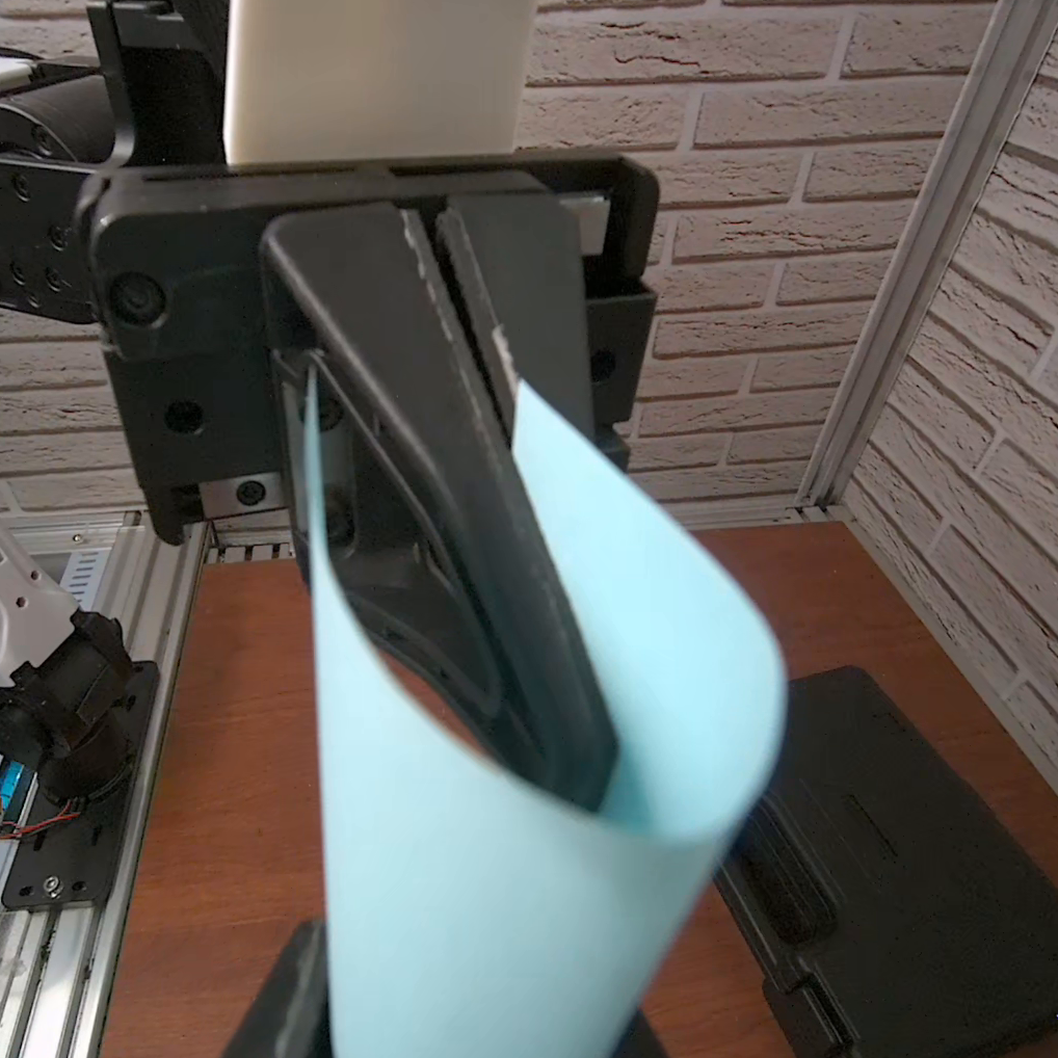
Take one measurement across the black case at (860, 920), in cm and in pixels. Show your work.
True size: about 19.4 cm
Edge pixels: (767, 1001), (990, 809)
Size in pixels = sqrt((990 - 767)^2 + (1001 - 809)^2) = 294 px
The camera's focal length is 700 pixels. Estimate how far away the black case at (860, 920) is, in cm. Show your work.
Depth = focal length * true size / size in pixels = 700 * 19.4 / 294 = 46.2 cm
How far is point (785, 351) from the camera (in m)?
0.741
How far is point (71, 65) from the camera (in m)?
0.229
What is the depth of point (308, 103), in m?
0.122
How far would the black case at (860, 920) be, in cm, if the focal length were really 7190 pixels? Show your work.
Depth = focal length * true size / size in pixels = 7190 * 19.4 / 294 = 474.4 cm
